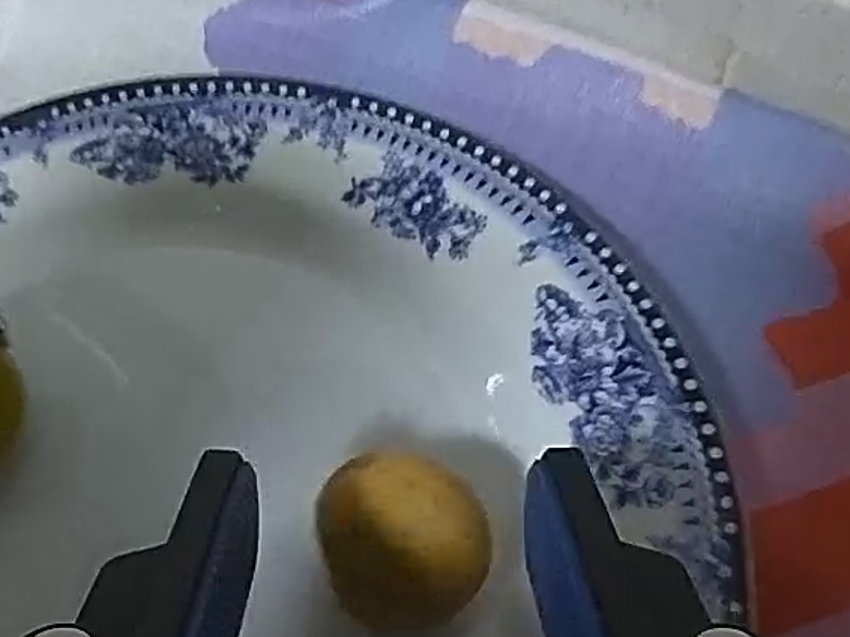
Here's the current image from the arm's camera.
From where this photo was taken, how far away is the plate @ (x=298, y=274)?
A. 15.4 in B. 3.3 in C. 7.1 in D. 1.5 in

C.

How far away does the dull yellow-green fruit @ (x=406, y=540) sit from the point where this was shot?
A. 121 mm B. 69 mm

A.

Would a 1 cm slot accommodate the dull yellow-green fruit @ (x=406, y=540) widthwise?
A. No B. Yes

A.

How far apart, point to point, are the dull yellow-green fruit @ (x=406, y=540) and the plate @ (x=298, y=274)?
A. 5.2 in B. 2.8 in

B.

